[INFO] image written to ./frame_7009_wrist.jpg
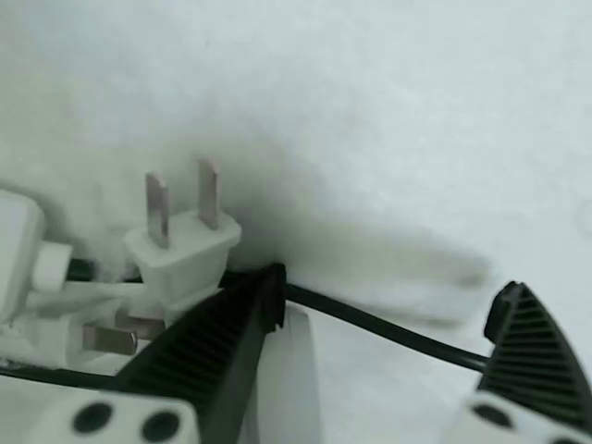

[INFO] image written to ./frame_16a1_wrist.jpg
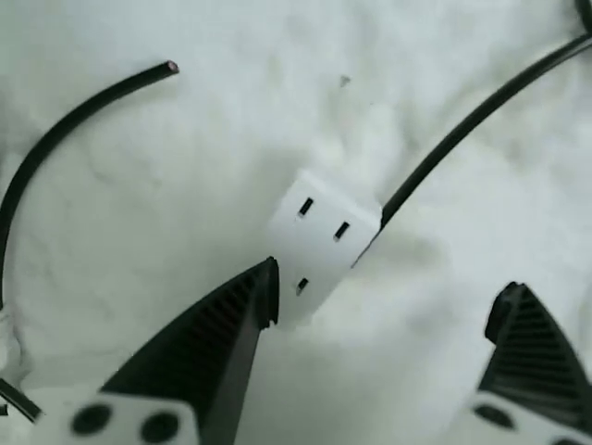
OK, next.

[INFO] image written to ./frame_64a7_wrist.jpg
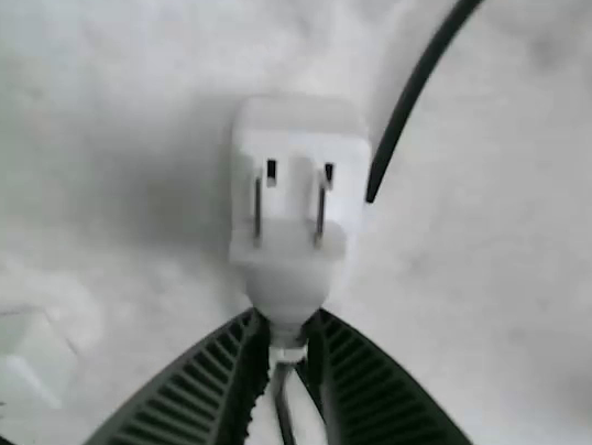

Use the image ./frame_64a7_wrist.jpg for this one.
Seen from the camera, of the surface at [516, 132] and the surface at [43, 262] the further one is the surface at [43, 262].
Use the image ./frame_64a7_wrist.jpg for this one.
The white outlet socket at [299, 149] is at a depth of 11.6cm.
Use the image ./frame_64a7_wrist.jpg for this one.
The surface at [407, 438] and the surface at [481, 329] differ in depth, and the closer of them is the surface at [407, 438].
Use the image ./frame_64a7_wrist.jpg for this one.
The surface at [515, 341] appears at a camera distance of 17.7cm.
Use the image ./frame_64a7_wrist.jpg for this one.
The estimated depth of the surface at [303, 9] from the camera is 11.9cm.
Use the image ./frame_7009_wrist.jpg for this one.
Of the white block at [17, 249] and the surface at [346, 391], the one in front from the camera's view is the white block at [17, 249].
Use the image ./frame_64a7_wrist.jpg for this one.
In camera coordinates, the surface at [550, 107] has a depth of 13.1cm.
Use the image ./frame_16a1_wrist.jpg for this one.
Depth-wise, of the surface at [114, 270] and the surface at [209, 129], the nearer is the surface at [209, 129].
